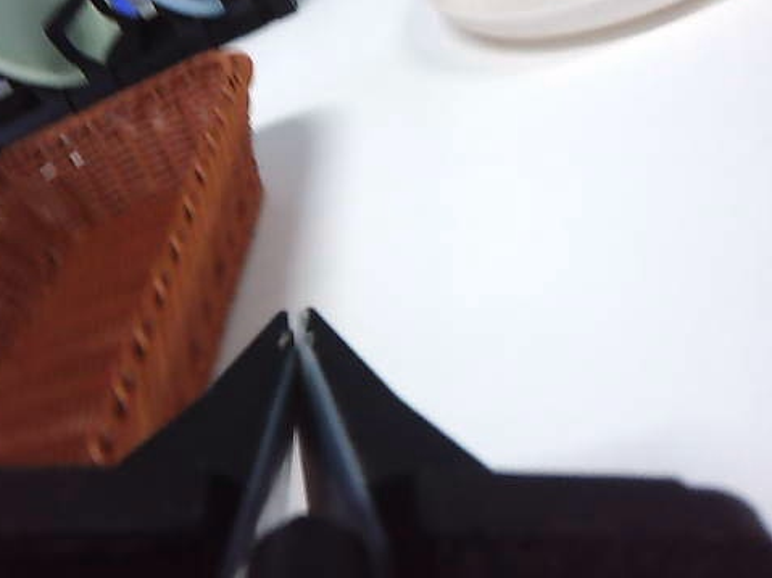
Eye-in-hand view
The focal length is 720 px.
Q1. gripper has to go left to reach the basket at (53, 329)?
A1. Yes.

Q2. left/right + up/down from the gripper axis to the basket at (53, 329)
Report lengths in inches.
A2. 4.9 inches left, 5.1 inches down.

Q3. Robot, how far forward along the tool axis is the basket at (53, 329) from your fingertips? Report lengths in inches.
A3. 8.6 inches.

